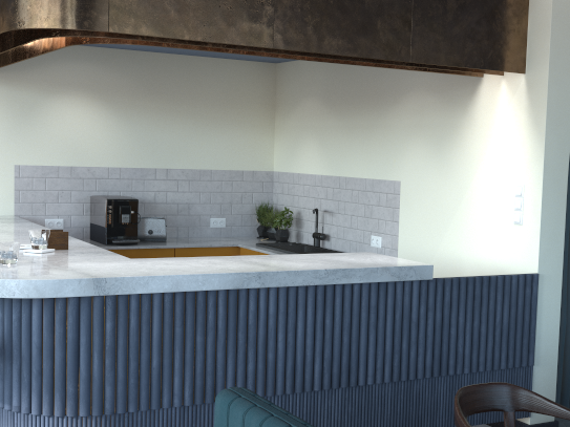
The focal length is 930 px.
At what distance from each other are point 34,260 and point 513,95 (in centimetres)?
293

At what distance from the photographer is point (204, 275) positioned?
4.40 meters

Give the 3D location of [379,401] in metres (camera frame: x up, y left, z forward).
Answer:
(-1.01, -0.51, 4.95)

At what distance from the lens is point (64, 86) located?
303 inches

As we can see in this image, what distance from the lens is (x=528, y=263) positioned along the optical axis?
548 cm

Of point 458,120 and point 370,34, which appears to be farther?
point 458,120

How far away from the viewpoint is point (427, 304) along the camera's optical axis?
16.5ft

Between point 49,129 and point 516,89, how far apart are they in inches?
153

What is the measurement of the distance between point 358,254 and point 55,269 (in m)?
1.79

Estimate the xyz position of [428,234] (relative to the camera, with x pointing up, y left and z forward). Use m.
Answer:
(-0.15, -1.00, 6.39)

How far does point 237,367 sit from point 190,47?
1698 millimetres

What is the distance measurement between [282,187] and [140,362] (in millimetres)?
4226

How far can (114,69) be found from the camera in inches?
310

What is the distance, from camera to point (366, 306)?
485cm

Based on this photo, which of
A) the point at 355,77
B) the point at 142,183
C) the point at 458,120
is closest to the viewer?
the point at 458,120

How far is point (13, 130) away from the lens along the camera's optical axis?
7.54 meters

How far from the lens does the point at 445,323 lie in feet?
16.7

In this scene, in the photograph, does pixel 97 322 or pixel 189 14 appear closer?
pixel 97 322

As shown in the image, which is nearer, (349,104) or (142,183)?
(349,104)

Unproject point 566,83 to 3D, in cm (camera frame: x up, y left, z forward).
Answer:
(77, -166, 539)

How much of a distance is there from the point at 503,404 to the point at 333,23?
2.24m

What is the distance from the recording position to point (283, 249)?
733cm

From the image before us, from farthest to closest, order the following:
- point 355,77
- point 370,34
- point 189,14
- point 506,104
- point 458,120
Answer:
point 355,77
point 458,120
point 506,104
point 370,34
point 189,14
